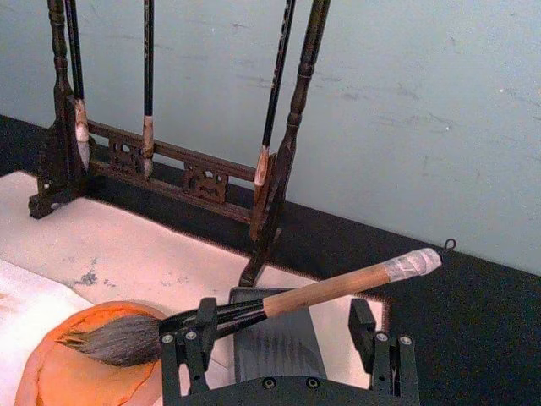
In the depth comparison of the dark grey block at pixel (x=275, y=343) and the surface at (x=232, y=31), the closer one is the dark grey block at pixel (x=275, y=343).
For the surface at (x=107, y=42) versus the surface at (x=391, y=25), the deeper object is the surface at (x=107, y=42).
The 3D distance between the dark grey block at pixel (x=275, y=343) and the surface at (x=491, y=214) comes to 36 centimetres.
The distance between the lens and the surface at (x=363, y=60) is 39 centimetres.
The surface at (x=491, y=214) appears at a camera distance of 42 centimetres.
The camera sees the surface at (x=502, y=138) at a depth of 38 centimetres.
The surface at (x=232, y=42) has a depth from the camera of 44 centimetres.
Measured in 3D, the distance from the surface at (x=232, y=42) to the surface at (x=391, y=25) is 20 centimetres.
